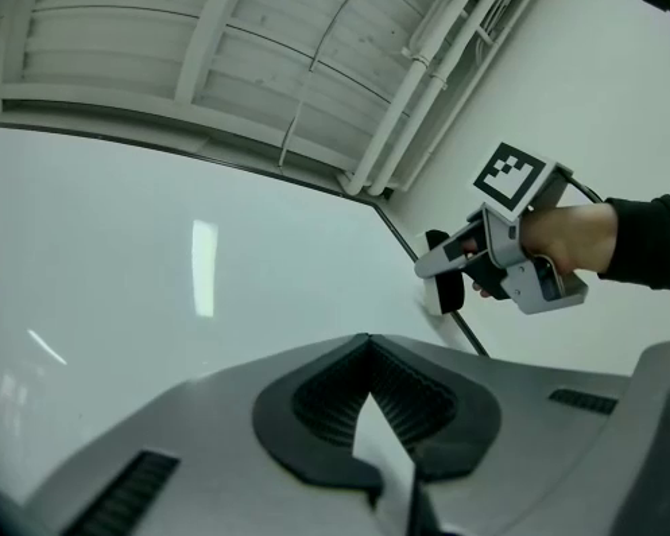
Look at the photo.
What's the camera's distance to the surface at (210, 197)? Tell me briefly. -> The surface at (210, 197) sits 244 mm from the camera.
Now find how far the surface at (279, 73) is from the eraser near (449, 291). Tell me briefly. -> Going straight from the eraser near (449, 291) to the surface at (279, 73) covers 1557 mm.
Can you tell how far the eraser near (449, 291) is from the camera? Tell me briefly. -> The eraser near (449, 291) appears at a camera distance of 234 mm.
